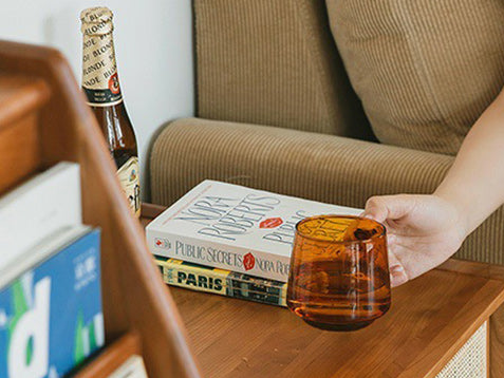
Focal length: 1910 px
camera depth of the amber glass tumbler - 155 centimeters
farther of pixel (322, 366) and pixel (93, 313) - pixel (322, 366)
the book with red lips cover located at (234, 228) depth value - 169 centimeters
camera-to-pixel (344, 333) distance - 160 centimeters
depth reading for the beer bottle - 165 centimeters
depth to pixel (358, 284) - 156 centimeters
